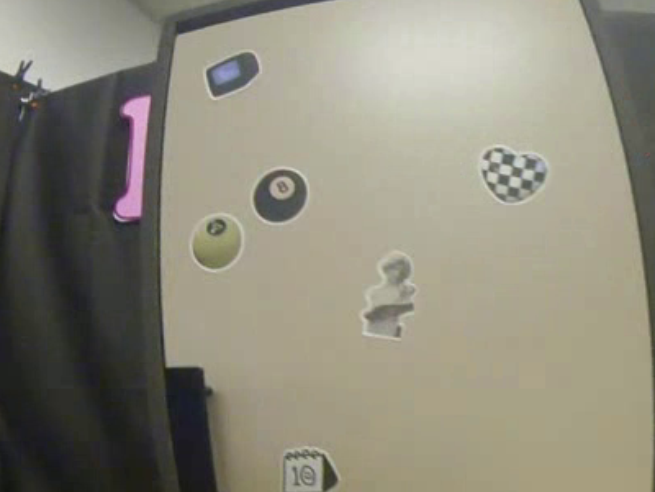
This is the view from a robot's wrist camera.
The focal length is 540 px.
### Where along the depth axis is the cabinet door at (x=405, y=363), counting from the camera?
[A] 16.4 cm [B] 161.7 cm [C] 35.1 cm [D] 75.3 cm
C

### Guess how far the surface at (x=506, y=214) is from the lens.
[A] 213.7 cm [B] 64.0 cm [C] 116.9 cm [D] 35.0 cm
D

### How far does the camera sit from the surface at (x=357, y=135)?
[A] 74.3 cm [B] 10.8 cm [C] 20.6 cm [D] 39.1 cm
D

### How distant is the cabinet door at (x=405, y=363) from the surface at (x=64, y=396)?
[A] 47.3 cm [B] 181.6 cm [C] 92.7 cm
C

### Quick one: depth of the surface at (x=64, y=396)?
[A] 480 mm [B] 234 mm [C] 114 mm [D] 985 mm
D

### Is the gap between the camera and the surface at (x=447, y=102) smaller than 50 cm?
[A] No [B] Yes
B

